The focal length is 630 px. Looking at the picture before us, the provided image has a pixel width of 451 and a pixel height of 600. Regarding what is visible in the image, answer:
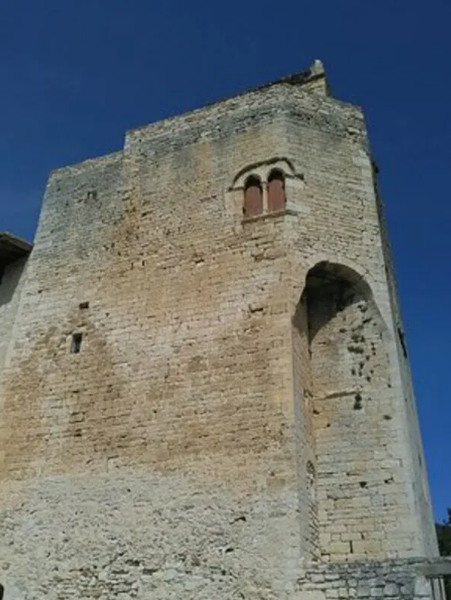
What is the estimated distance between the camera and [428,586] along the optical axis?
6873 mm

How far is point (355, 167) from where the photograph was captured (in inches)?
438

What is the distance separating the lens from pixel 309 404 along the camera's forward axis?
9.45 metres

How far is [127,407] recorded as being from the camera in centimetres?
965

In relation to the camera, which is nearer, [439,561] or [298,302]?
[439,561]

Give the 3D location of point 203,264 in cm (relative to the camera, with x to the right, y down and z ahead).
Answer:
(-36, -58, 1043)

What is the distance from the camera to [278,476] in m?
8.01

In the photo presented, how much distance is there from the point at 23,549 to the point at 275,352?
4638mm

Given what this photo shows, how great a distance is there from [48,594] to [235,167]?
7337 mm

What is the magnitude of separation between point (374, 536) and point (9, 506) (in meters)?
5.42

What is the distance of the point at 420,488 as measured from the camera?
365 inches

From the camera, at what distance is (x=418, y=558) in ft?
23.1

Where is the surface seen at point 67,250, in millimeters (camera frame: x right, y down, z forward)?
(-2990, -928, 12099)

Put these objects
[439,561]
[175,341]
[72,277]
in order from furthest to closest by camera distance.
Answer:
[72,277] → [175,341] → [439,561]

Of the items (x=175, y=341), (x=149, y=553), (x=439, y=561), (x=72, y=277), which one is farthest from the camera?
(x=72, y=277)

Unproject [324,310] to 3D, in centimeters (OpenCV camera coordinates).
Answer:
(163, 17, 1043)

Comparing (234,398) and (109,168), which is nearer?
(234,398)

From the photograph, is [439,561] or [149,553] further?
[149,553]

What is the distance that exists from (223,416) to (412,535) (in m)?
2.94

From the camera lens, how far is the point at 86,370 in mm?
10391

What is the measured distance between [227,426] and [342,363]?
2.26 meters

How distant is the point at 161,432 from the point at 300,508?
2385mm

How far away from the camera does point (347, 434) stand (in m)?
9.19
